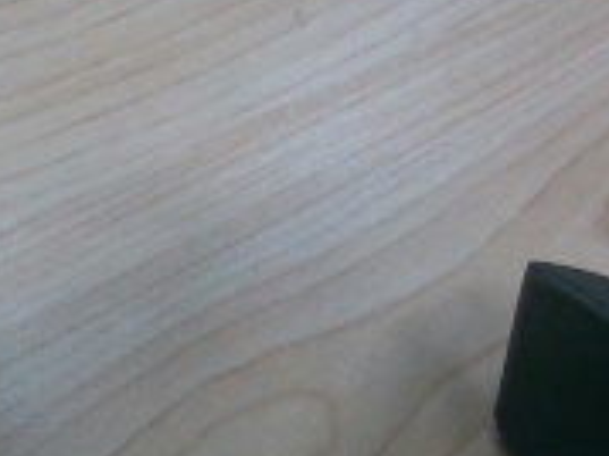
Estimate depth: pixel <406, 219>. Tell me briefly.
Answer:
From the viewpoint of this photo, pixel <406, 219> is 4.8 inches away.
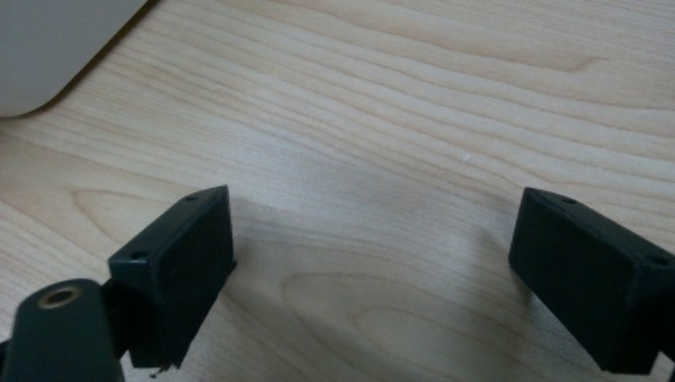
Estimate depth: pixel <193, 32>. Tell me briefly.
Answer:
From the viewpoint of this photo, pixel <193, 32> is 5.7 inches away.
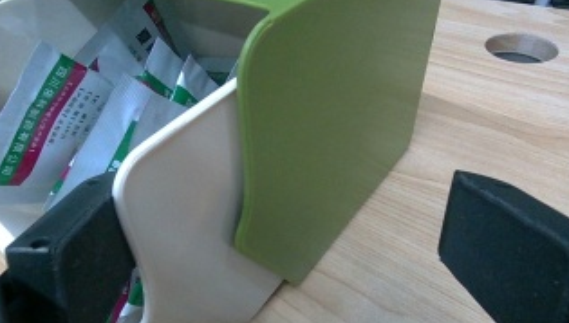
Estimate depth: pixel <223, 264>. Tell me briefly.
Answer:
From the viewpoint of this photo, pixel <223, 264> is 5.0 inches away.
